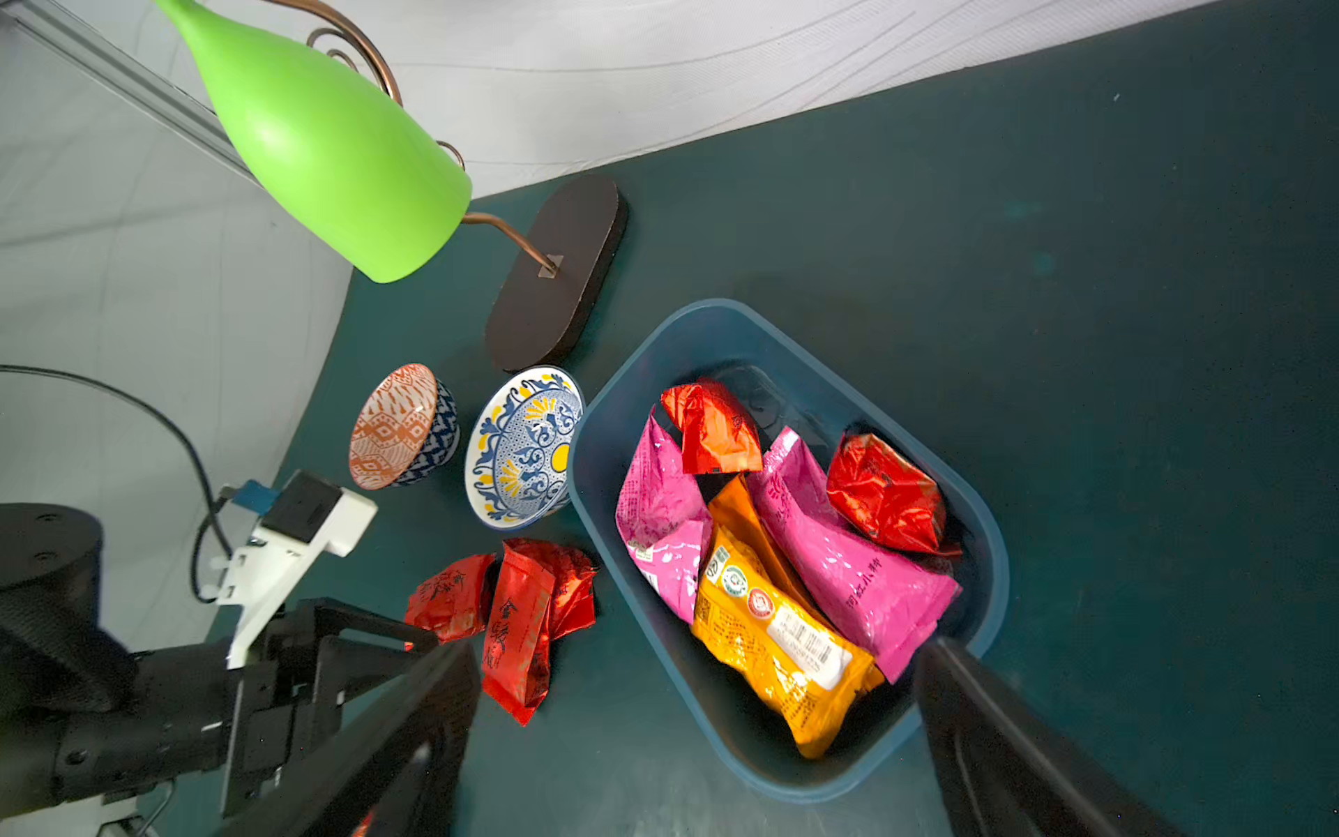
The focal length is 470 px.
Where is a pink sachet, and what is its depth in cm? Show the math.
Position in the image: (662, 515)
Opposite edges: (623, 539), (706, 506)
Apparent size = √((706 − 623)² + (539 − 506)²) = 89 px
Actual size ≈ 5.4 cm
Distance = focal length × actual size ÷ apparent size = 470 × 5.4 ÷ 89 = 28.5 cm
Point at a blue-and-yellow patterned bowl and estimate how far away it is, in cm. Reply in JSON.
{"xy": [518, 448], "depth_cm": 41.2}
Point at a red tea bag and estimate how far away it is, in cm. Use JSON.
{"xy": [518, 623], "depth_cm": 34.2}
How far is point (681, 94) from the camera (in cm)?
45.6
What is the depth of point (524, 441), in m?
0.41
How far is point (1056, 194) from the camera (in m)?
0.32
